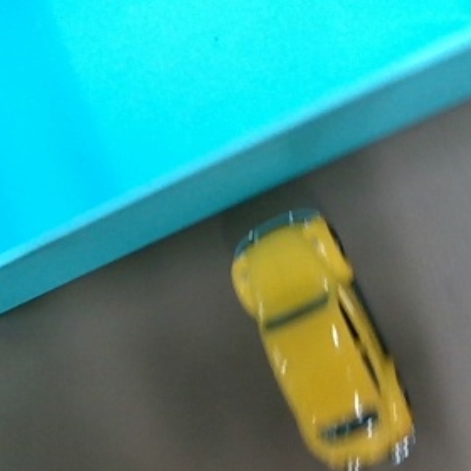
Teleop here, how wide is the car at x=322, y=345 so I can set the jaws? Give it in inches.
1.9in.
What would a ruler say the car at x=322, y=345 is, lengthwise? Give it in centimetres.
11.1cm.
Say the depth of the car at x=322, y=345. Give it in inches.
10.2in.
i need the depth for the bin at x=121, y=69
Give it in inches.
11.7in.
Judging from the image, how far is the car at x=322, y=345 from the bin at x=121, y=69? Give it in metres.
0.159m.
